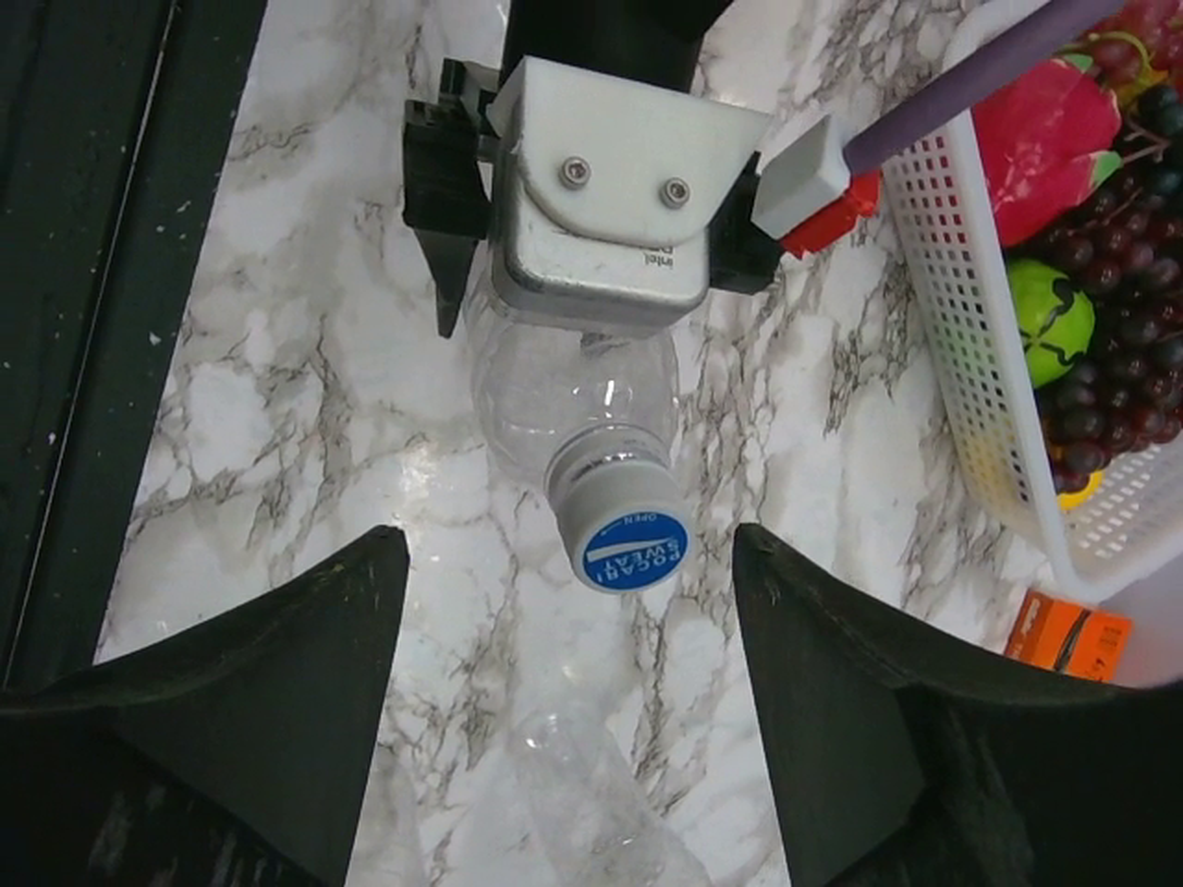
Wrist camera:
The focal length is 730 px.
> If a vertical crop line were drawn between the marble and the cap at (621,516), which side, right or left, should you keep to retain the marble?
A) left
B) right
A)
> Relative to the marble, does the cap at (621,516) belong to the foreground or the background of the shot?
A) the background
B) the foreground
B)
> Suppose a sheet of paper hides the photo's right half. Would most of the marble be hidden?
A) yes
B) no
B)
> Does `assert z(the cap at (621,516)) <= z(the marble)` pass, with z the distance along the camera's optical axis?
A) yes
B) no
A)
